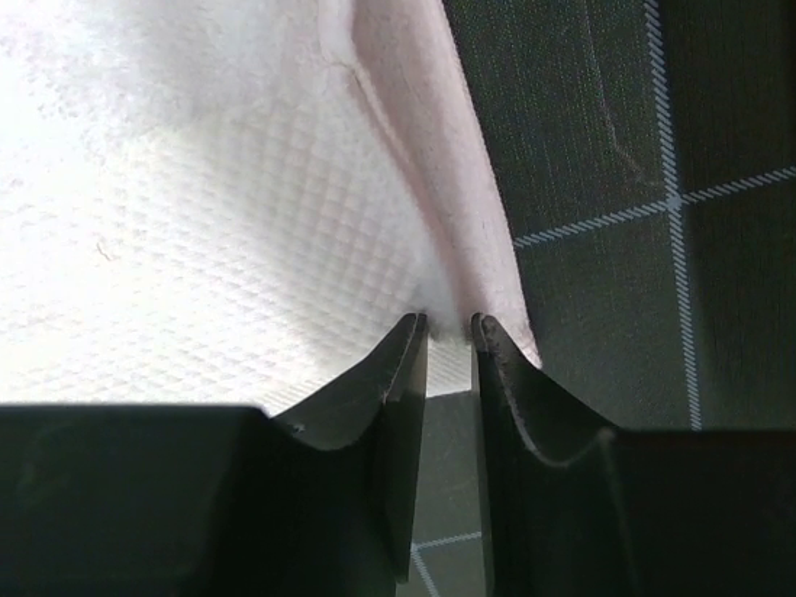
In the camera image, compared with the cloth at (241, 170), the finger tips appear lower.
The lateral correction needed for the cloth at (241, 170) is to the left.
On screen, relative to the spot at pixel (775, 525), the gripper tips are higher.
